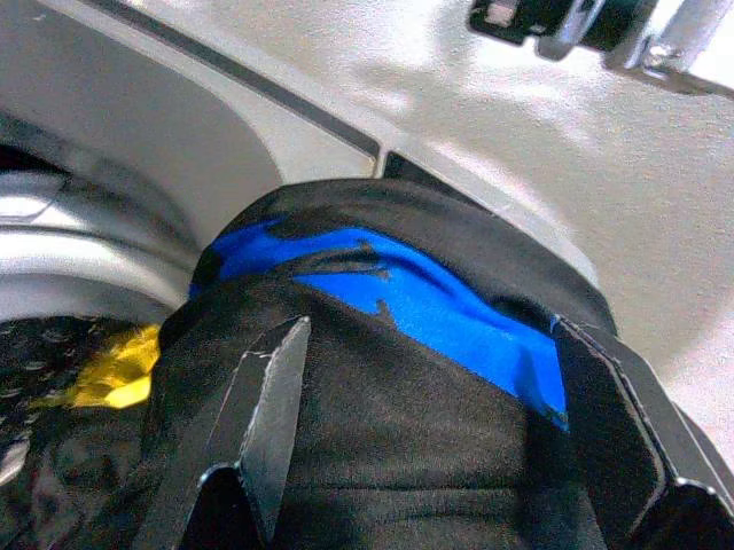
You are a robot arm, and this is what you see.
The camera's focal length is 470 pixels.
* **nearest pick (pixel column 117, row 233, pixel column 451, row 317):** pixel column 451, row 317
* **measured distance pixel column 257, row 438 to the blue garment at column 426, row 298:** 6 cm
* **distance from camera to pixel column 8, row 226:** 30 cm
